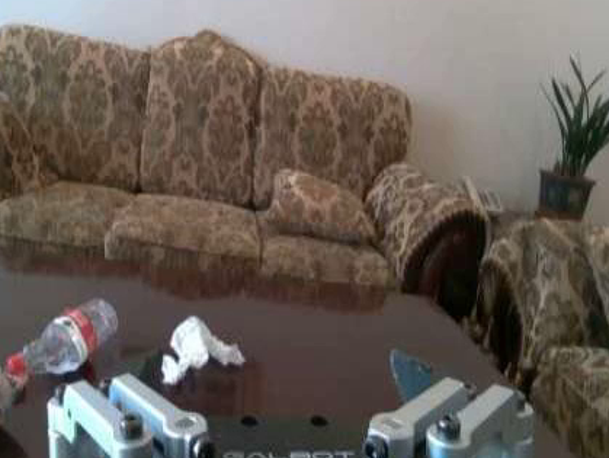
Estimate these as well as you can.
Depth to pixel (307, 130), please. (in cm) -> around 229.4 cm
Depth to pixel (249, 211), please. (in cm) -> around 220.6 cm
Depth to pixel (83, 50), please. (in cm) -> around 212.1 cm
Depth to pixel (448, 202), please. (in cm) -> around 180.1 cm
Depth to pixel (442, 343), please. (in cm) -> around 120.1 cm
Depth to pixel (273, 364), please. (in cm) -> around 96.3 cm
